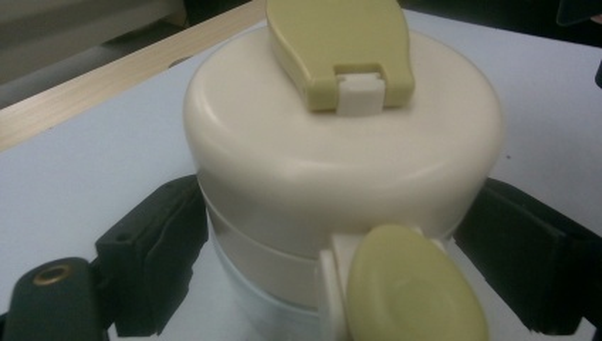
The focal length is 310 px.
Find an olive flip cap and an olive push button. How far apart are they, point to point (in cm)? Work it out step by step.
Olive flip cap: pixel (338, 49), depth ≈ 5.9 cm
Olive push button: pixel (413, 291), depth ≈ 4.0 cm
Offset in the image plane ≈ 4.0 cm
Depth offset = 5.9 − 4.0 = 1.9 cm
Distance = √(offset in the image plane² + depth offset²) = √(4.0² + 1.9²) = 4.4 cm
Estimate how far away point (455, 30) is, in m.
0.371
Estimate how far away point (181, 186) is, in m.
0.085
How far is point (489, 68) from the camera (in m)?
0.309
